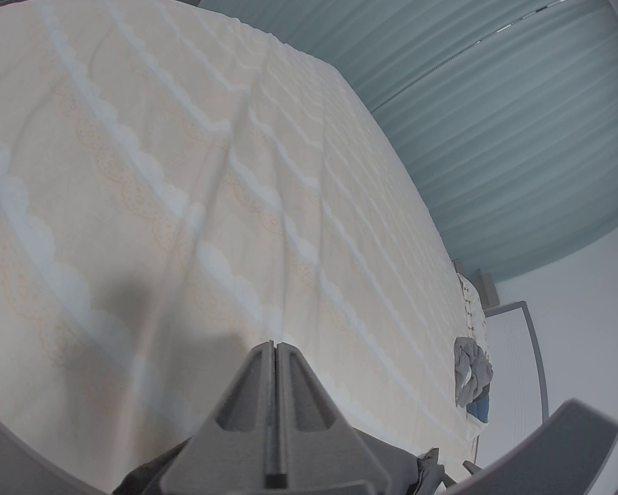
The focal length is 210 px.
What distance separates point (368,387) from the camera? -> Close to 20.5 centimetres.
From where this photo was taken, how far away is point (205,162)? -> Its depth is about 13.8 centimetres.
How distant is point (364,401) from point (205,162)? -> Roughly 26.4 centimetres.
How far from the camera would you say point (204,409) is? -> 8.5 centimetres, roughly.
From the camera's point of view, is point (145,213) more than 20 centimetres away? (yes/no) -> no
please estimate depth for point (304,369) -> Point (304,369) sits about 7.6 centimetres away.
